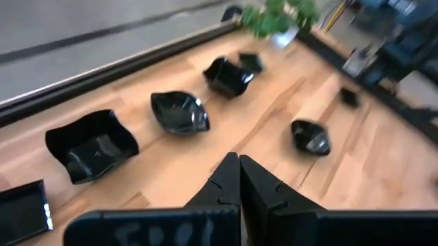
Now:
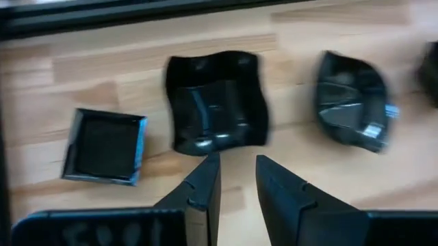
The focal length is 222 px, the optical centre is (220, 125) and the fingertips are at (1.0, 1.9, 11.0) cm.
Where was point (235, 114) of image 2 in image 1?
[112, 153]
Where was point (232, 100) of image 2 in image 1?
[105, 142]
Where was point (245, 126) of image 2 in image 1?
[123, 154]
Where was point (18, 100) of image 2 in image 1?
out of view
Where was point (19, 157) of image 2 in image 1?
out of view
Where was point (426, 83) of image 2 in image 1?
[216, 89]
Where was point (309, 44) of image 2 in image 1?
[143, 94]
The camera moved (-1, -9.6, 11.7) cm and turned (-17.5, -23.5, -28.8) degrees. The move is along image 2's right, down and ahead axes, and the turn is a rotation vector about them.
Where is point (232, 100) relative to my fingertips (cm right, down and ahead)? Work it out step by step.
Same point in image 1: (105, 142)
Lens distortion: small
Corrected for the turn = (105, 142) rotated by (17.5, 23.5, 28.8) degrees = (221, 44)
Disparity in y = 44 − 100 = -56 px
Pixels from centre = 44 − 125 = -81 px
Depth = (focal length × move down − pixels from centre × move ahead) / disparity = (222 × (-9.6) − (-81) × 11.7) / (-56) = (-2131.2 − (-947.7)) / (-56) = -1183.5 / (-56) = 21.1 cm
Right of the camera = (x − centre x) × depth / focal length = (232 − 220) × 21.1 / 222 = 1.1 cm
Down from the camera = (y − centre y) × depth / focal length = (100 − 125) × 21.1 / 222 = -2.4 cm
From the fingertips = (right, down, depth) − fingertips = (1.1, -2.4, 21.1) − (1.0, 1.9, 11.0) = (0.1, -4.3, 10.1) cm
Between the fingers? no
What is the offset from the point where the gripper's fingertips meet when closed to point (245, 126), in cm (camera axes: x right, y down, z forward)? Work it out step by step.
Same point in image 1: (123, 154)
Lens distortion: small
Corrected for the turn = (123, 154) rotated by (17.5, 23.5, 28.8) degrees = (230, 62)
Disparity in y = 62 − 126 = -64 px
Pixels from centre = 62 − 125 = -63 px
Depth = (focal length × move down − pixels from centre × move ahead) / disparity = (222 × (-9.6) − (-63) × 11.7) / (-64) = (-2131.2 − (-737.1)) / (-64) = -1394.1 / (-64) = 21.8 cm
Right of the camera = (x − centre x) × depth / focal length = (245 − 220) × 21.8 / 222 = 2.5 cm
Down from the camera = (y − centre y) × depth / focal length = (126 − 125) × 21.8 / 222 = 0.1 cm
From the fingertips = (right, down, depth) − fingertips = (2.5, 0.1, 21.8) − (1.0, 1.9, 11.0) = (1.5, -1.8, 10.8) cm
Between the fingers? no
